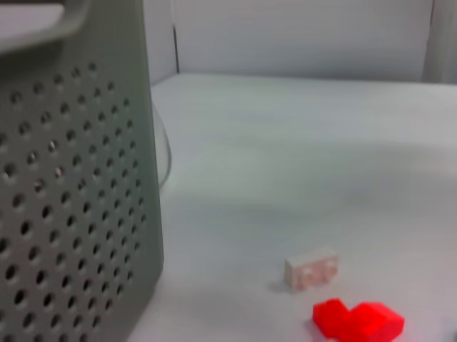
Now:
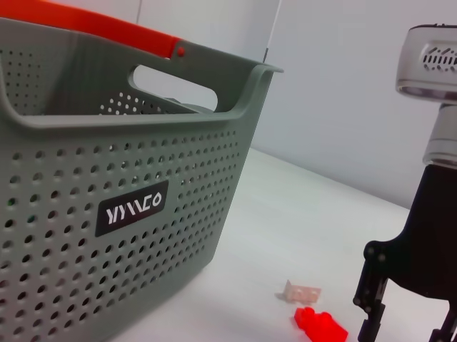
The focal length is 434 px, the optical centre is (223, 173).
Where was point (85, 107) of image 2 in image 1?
out of view
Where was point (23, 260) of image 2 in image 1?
out of view
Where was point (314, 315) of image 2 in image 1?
[345, 312]
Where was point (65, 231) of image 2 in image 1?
out of view
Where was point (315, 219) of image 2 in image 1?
[294, 136]
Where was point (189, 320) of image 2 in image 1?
out of view
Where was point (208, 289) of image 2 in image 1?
[168, 325]
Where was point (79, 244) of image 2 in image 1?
out of view
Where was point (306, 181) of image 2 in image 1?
[268, 89]
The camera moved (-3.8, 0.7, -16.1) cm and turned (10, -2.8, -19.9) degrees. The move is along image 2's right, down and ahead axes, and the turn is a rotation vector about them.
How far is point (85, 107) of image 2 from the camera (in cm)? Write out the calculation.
Match in image 1: out of view, so can't triangulate
Estimated depth: about 48.7 cm
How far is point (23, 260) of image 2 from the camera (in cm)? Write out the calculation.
Match in image 1: out of view, so can't triangulate
Estimated depth: about 20.1 cm
